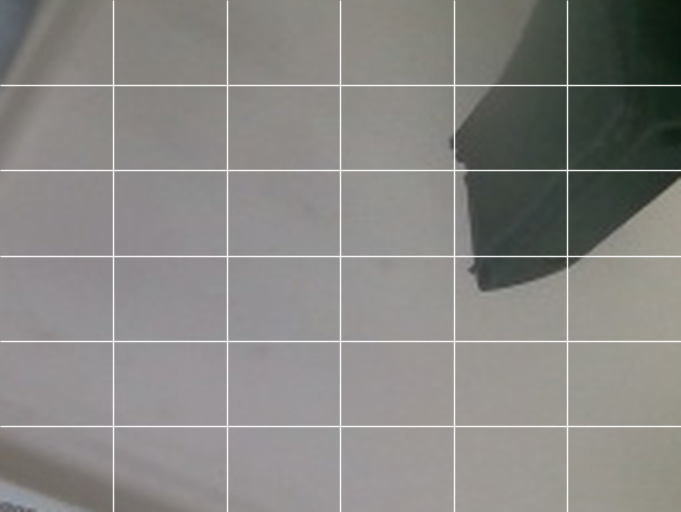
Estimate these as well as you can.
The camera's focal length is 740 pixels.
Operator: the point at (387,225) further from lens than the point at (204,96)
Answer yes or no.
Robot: Yes
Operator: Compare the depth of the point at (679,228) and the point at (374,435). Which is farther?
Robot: Checking the point at (679,228) against the point at (374,435), the farther from the camera turns out to be the point at (374,435).
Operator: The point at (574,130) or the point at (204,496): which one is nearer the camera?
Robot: Comparing the point at (574,130) with the point at (204,496), the nearer to the camera is the point at (574,130).
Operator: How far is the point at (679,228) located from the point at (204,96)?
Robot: The point at (679,228) and the point at (204,96) are 4.1 inches apart.
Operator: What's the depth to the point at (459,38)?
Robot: In this image, the depth of the point at (459,38) is roughly 5.5 inches.
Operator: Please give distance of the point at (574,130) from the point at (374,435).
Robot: Between the point at (574,130) and the point at (374,435), the distance is 5.8 inches.
